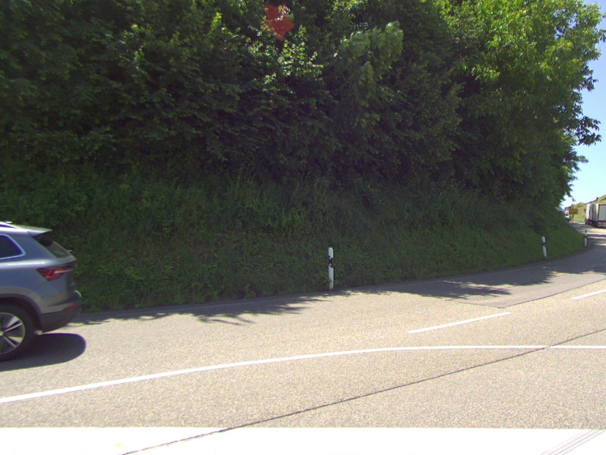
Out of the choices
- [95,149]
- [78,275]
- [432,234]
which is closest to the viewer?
[78,275]

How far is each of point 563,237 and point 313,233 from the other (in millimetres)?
22203

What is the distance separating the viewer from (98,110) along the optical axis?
464 inches

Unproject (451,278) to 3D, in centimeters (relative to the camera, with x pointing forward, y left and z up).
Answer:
(1296, -431, -143)

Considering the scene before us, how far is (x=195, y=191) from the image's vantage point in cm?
1226

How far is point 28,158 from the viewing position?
11.4 metres

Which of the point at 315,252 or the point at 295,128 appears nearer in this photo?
the point at 315,252

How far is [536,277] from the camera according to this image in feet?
43.8

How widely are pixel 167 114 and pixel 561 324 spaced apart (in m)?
10.0

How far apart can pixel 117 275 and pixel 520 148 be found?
2276cm

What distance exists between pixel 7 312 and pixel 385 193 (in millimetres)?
13360

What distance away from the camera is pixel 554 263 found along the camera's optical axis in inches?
673

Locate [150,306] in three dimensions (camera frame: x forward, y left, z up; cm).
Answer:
(890, 286, -143)

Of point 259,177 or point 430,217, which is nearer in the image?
point 259,177

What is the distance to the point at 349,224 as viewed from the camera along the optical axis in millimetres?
14671

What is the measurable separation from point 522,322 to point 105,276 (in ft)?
21.0

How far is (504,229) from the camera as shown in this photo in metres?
22.2

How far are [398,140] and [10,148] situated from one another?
12.3 metres

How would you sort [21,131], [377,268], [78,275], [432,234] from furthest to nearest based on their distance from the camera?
1. [432,234]
2. [377,268]
3. [21,131]
4. [78,275]

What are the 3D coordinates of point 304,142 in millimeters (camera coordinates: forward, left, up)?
(14722, -73, 2611)

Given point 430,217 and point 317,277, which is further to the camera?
point 430,217

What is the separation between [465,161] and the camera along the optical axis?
21.6 m

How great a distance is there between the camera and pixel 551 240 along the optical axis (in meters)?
25.4
